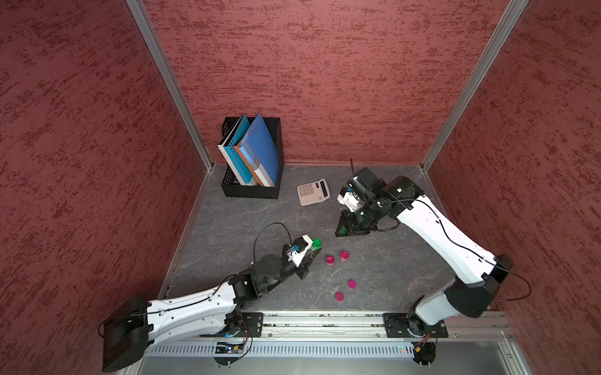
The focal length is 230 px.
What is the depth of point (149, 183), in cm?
79.9
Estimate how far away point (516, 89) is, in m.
0.732
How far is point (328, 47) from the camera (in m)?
0.813
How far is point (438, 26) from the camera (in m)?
0.765
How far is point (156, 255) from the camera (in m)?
0.845
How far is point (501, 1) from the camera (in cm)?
72.2
